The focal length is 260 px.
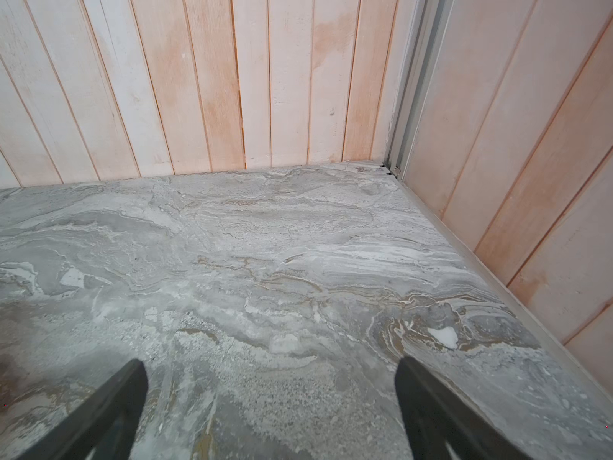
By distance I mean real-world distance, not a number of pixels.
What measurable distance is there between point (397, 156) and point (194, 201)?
1.210 ft

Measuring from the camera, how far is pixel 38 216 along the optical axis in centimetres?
31.4

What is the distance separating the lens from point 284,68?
15.93 inches

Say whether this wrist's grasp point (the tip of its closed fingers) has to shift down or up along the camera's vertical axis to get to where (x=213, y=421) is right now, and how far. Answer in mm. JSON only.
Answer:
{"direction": "down", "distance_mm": 71}

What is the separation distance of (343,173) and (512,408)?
319mm

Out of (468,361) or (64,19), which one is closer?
(468,361)

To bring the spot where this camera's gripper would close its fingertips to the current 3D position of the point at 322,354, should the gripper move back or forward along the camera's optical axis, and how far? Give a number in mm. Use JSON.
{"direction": "forward", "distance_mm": 114}

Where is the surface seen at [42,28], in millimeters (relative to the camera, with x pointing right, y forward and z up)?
(-374, 308, 270)

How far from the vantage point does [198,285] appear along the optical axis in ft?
0.811

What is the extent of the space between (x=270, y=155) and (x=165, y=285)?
304 mm

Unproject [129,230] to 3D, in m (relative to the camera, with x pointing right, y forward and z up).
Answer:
(-0.230, 0.303, -0.001)

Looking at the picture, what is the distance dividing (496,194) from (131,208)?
0.478m

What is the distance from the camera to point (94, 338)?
0.647 feet

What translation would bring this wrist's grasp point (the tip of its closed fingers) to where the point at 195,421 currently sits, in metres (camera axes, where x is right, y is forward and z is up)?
(-0.060, 0.071, -0.071)

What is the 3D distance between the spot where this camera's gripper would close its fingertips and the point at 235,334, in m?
0.132

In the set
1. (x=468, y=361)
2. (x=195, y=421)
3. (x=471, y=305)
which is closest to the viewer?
(x=195, y=421)

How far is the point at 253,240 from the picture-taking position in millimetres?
301

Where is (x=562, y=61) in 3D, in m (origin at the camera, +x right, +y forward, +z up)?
(0.232, 0.273, 0.146)

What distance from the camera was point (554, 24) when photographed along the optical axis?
276 millimetres

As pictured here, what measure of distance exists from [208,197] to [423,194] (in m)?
0.359

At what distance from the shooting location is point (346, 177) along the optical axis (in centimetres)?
42.4

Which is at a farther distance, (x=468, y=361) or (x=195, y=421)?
(x=468, y=361)

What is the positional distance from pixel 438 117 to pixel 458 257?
0.225 metres

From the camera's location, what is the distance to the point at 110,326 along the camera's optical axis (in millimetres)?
207

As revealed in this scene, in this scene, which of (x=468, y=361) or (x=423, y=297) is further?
(x=423, y=297)

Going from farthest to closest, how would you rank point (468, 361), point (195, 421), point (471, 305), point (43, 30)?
point (43, 30) > point (471, 305) > point (468, 361) > point (195, 421)

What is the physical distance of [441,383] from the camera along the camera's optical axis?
0.085m
